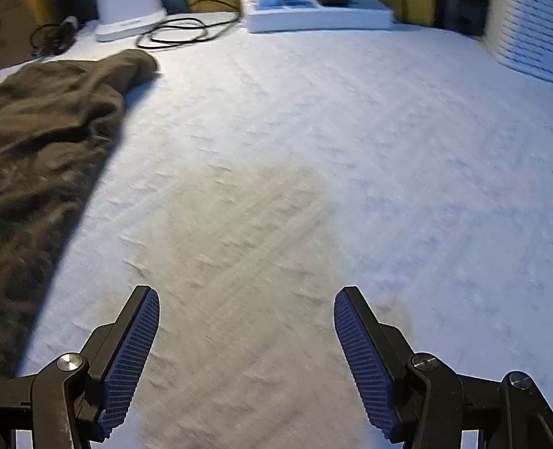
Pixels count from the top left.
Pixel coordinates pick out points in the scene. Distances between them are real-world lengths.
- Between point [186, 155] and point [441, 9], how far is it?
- 406 millimeters
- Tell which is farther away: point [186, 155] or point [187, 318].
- point [186, 155]
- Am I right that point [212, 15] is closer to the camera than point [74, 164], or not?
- no
